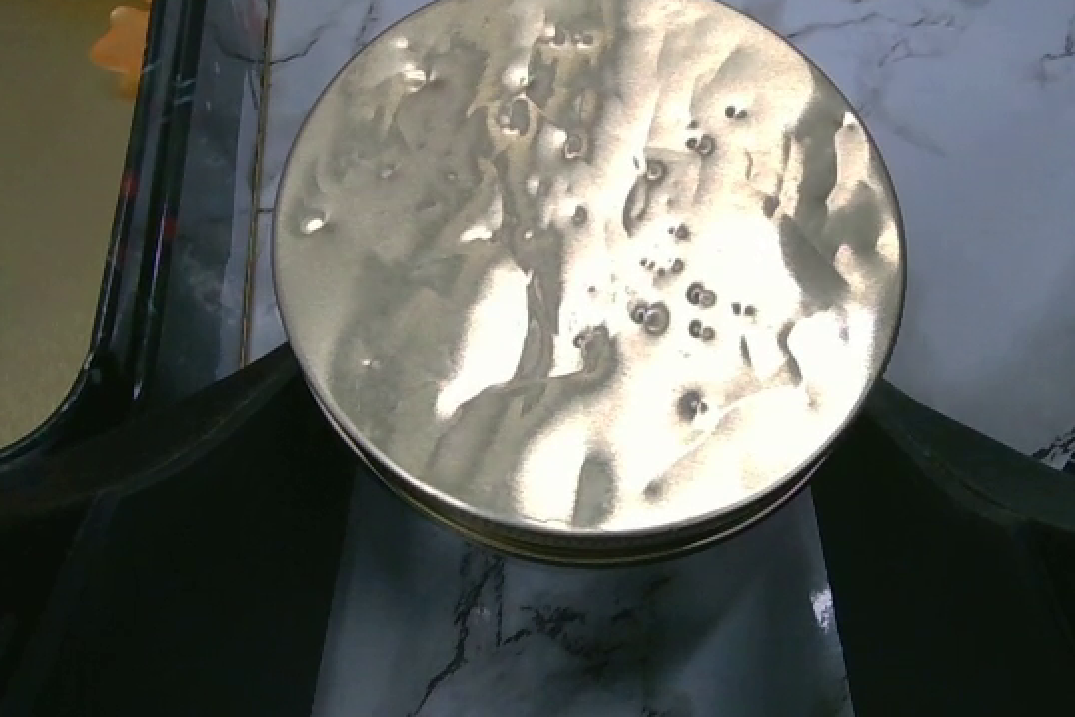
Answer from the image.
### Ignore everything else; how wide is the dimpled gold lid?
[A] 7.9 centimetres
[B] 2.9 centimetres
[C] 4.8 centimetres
[A]

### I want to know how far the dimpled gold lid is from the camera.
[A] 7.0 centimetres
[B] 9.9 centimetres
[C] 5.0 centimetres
[B]

